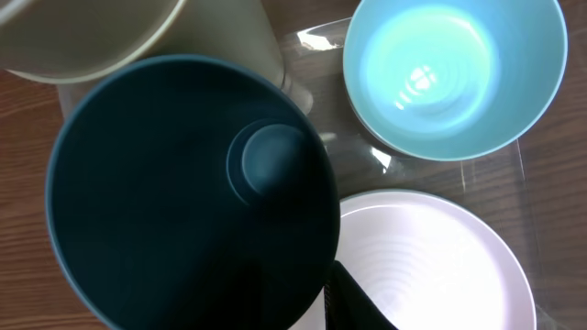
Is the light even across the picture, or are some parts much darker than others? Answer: It's uneven, with the inside of the big vessel at the left in deep shadow while the dishes on the right are brightly lit.
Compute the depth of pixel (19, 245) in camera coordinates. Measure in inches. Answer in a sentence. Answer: In this image, the depth of pixel (19, 245) is roughly 12.0 inches.
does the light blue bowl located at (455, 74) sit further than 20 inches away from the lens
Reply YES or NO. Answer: NO.
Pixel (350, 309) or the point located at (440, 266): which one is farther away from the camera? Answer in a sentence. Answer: Between pixel (350, 309) and the point located at (440, 266), the one lying at greater depth is the point located at (440, 266).
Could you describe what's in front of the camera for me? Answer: A large dark teal cup or bowl fills much of the left side, with a cream cup partly visible behind it. On the right are a light blue bowl and a pale, slightly pinkish plate. There's a clear, shiny surface like a tray beneath some of them, resting on brown wood.
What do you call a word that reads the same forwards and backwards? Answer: It's called a palindrome, like "level".
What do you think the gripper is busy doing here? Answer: It seems to be handling a dark teal cup or bowl, perhaps moving it among the other dishes.
